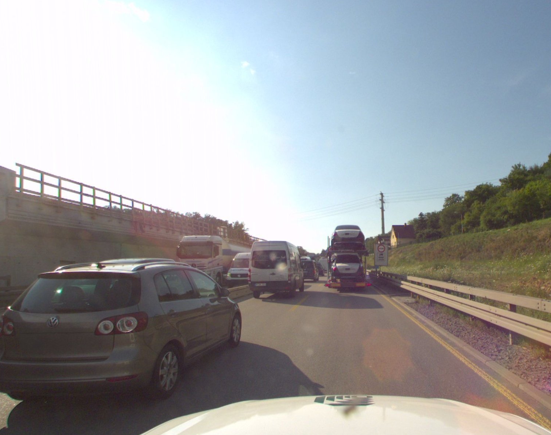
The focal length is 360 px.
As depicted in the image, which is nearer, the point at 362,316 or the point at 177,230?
the point at 362,316

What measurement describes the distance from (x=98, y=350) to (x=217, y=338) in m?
2.72

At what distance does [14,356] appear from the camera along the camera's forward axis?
131 inches

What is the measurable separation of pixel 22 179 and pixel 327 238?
16110mm

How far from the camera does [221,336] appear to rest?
19.4 ft

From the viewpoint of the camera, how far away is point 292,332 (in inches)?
307

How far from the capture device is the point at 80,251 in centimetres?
2528

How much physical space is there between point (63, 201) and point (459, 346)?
2276 cm

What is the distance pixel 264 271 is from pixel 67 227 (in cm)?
1350

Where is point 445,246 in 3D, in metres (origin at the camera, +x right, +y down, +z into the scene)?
(28.33, 4.64, 54.84)

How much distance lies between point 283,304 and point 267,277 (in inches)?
73.8

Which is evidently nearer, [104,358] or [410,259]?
[104,358]

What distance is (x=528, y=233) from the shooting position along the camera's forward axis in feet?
115

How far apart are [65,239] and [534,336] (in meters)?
25.5

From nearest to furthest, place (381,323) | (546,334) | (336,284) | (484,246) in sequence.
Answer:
(546,334), (381,323), (336,284), (484,246)

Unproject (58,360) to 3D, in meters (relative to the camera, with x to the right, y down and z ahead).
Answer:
(-1.82, 1.24, 3.32)

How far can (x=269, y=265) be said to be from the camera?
15.3 metres

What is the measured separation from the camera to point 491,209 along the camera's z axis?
68.7 meters

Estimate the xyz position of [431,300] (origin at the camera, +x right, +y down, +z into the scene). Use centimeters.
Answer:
(540, 281, 1134)

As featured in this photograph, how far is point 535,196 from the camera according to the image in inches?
2520

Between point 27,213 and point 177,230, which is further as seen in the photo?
point 177,230

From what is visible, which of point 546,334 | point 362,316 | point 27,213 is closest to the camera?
point 546,334

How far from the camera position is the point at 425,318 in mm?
8541
